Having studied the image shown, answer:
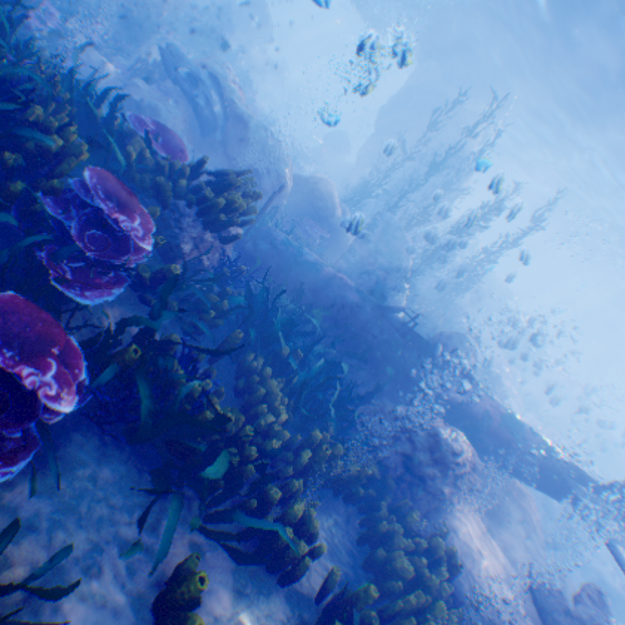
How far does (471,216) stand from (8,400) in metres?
10.1

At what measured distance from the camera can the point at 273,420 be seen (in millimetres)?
5966

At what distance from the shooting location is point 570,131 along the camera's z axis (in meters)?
27.2

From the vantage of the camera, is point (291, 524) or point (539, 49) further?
point (539, 49)

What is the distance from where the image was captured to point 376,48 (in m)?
6.66

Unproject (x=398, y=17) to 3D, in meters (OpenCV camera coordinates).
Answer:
(5.32, -18.34, 27.58)

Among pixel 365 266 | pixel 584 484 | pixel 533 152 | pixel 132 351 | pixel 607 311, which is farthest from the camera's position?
pixel 607 311

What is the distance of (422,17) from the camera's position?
26188mm

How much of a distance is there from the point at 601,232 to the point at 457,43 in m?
21.1

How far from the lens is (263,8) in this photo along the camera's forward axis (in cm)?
2802

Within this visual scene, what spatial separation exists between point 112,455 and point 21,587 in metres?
1.55

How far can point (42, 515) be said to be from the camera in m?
3.58

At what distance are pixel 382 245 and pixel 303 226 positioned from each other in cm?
252

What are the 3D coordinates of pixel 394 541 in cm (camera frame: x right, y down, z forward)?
(99, 278, 637)

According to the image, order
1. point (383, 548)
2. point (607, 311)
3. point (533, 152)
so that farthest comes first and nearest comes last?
point (607, 311)
point (533, 152)
point (383, 548)

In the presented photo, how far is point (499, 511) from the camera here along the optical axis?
1025 cm

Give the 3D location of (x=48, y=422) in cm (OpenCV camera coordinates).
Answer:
(-222, 90, 403)

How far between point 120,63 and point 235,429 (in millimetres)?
13017

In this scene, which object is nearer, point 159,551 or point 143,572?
point 159,551

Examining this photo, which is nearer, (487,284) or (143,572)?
(143,572)

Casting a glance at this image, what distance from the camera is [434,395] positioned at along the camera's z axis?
1021 cm

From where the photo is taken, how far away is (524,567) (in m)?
9.31

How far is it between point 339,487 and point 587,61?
21.6m
